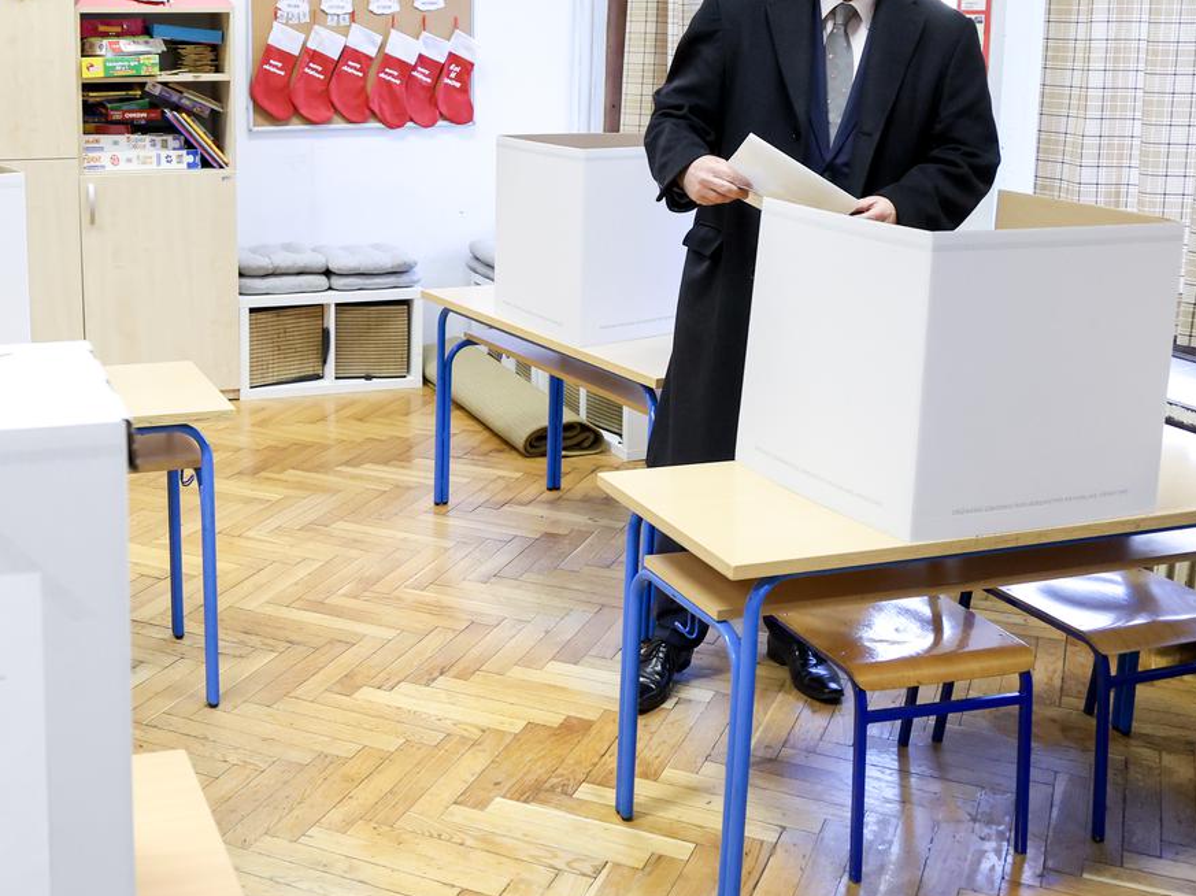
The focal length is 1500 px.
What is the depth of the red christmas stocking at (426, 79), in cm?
617.2
